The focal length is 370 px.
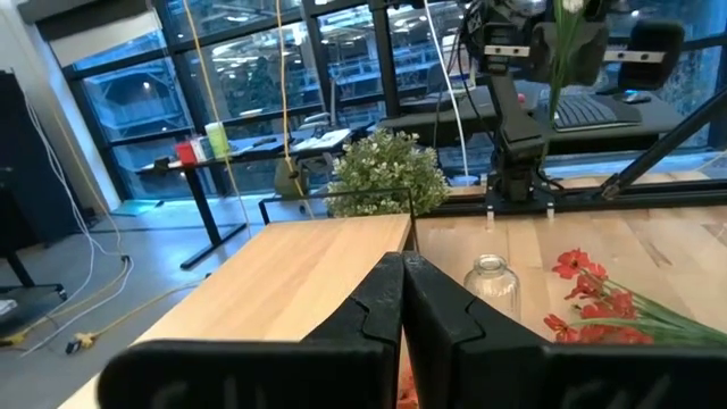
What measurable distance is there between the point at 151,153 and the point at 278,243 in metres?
4.834

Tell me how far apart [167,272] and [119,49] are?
2.810 metres

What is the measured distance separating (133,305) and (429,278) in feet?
10.121

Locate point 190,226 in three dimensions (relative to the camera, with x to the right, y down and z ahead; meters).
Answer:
(-1.837, 0.194, 3.805)

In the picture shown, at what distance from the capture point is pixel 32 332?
2.486m

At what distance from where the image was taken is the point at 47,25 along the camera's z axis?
417.4 centimetres

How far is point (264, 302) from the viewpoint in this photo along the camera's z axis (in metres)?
0.328

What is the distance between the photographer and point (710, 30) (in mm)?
2711

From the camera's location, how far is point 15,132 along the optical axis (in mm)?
3487

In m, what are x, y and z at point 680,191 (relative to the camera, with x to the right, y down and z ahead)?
(0.571, -0.030, 0.660)

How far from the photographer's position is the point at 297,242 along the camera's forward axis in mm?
435

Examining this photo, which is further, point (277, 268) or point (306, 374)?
point (277, 268)

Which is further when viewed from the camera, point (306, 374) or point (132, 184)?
point (132, 184)

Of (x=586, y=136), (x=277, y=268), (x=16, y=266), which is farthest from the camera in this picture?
(x=16, y=266)

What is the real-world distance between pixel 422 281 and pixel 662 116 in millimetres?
1190

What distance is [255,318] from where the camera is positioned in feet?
1.012

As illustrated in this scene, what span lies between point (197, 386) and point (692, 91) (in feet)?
12.971

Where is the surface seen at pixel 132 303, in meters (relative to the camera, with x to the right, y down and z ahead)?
(-1.682, 0.688, 2.609)

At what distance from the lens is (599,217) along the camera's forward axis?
2.176 feet

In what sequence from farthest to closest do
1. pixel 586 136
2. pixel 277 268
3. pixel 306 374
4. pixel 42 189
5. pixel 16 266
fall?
pixel 42 189
pixel 16 266
pixel 586 136
pixel 277 268
pixel 306 374

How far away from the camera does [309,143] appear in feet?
7.829

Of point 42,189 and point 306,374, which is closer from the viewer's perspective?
point 306,374

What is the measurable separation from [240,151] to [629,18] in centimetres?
237.1
